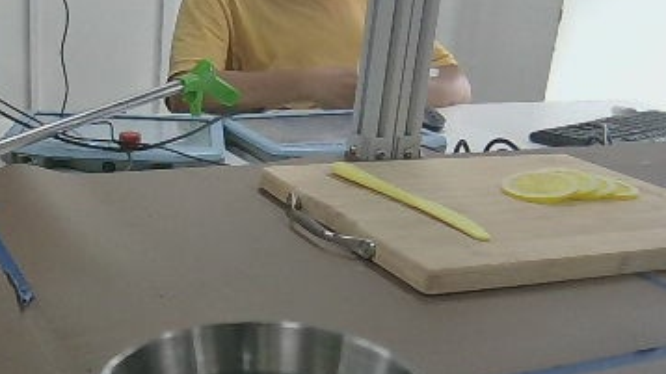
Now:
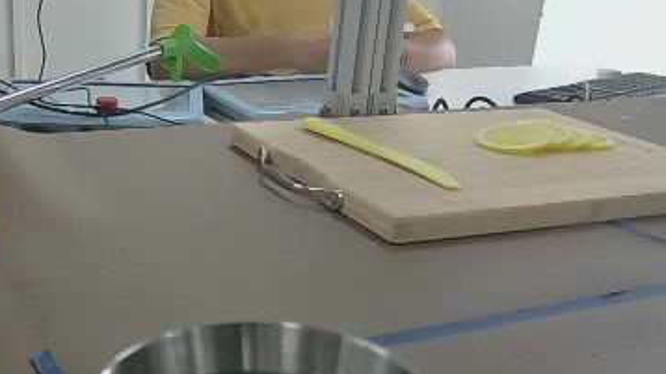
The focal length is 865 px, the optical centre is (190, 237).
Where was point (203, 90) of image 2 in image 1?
[223, 125]
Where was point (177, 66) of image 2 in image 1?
[197, 100]
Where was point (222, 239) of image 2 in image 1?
[257, 287]
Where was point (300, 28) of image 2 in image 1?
[317, 63]
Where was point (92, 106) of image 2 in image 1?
[115, 141]
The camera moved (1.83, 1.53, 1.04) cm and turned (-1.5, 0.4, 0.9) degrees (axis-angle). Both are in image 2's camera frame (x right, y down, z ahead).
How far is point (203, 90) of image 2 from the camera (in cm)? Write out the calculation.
Same point in image 1: (223, 125)
Lens distortion: small
Without the rotation = (223, 125) rotated by (1.5, -0.4, -0.9) degrees = (215, 101)
Disparity in x = 215 - 203 = 12 px
Pixels from centre = 215 - 190 = 25 px
Depth = (focal length · move right - pixels from centre · move ahead) / disparity = (865 · 1.83 - 25 · 1.04) / 12 = (1582.95 - 26) / 12 = 1556.95 / 12 = 129.7 cm
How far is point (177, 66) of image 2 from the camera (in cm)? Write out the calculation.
Same point in image 1: (197, 100)
Lens distortion: small
Without the rotation = (197, 100) rotated by (1.5, -0.4, -0.9) degrees = (189, 77)
Disparity in x = 189 - 177 = 12 px
Pixels from centre = 189 - 190 = -1 px
Depth = (focal length · move right - pixels from centre · move ahead) / disparity = (865 · 1.83 - (-1) · 1.04) / 12 = (1582.95 - (-1.04)) / 12 = 1583.99 / 12 = 132.0 cm
